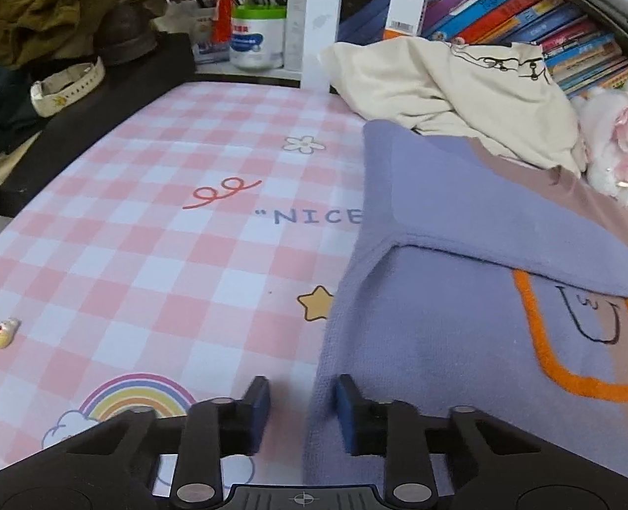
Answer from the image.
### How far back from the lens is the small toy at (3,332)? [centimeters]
15.6 cm.

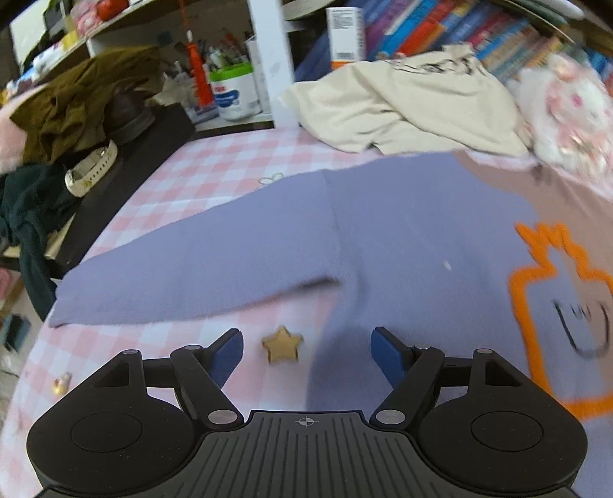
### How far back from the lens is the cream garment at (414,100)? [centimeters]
31.2 cm.

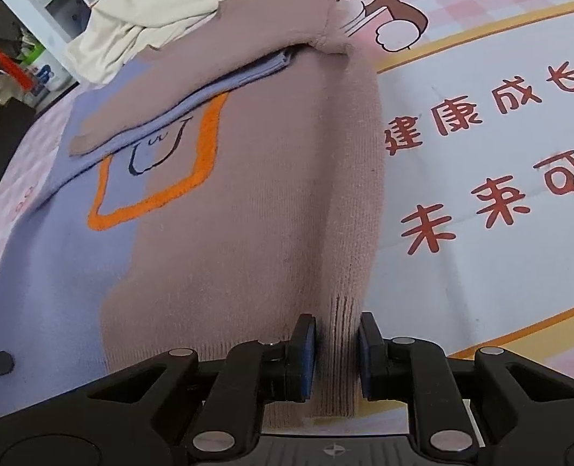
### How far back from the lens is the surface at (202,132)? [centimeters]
29.2 cm.

